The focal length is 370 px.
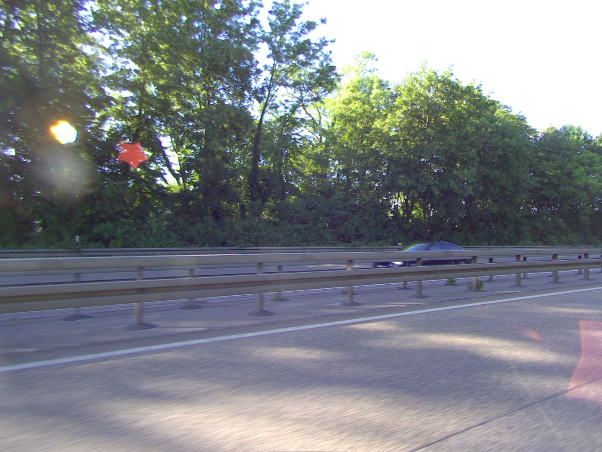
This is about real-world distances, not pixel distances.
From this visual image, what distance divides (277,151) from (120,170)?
11089 mm

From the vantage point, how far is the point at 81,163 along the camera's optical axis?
63.5ft

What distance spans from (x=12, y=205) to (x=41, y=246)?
4.26 meters

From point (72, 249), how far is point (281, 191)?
15.8 meters

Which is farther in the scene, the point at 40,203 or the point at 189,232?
the point at 189,232

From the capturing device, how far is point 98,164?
76.2 feet

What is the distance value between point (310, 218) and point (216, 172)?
25.4 ft

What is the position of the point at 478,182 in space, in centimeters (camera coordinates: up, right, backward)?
(362, 1542, -3178)

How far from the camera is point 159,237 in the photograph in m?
21.1

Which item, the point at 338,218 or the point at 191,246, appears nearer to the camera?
the point at 191,246

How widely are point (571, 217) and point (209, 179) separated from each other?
40.1 meters

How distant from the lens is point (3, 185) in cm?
1813

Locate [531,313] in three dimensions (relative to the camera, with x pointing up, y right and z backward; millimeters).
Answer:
(-1498, 4143, -6528)

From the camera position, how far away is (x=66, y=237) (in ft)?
63.3

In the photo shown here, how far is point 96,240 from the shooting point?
20.7 meters

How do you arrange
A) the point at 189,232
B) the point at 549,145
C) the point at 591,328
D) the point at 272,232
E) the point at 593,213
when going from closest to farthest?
1. the point at 591,328
2. the point at 189,232
3. the point at 272,232
4. the point at 549,145
5. the point at 593,213

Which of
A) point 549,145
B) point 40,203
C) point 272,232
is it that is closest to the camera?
point 40,203

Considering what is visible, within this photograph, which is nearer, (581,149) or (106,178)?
(106,178)

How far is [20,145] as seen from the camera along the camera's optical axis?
60.6ft

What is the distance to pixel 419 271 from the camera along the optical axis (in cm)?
822

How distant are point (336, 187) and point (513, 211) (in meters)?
18.0

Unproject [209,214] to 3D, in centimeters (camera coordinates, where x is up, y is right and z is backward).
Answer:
(70, -576, -2345)

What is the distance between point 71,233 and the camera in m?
20.2
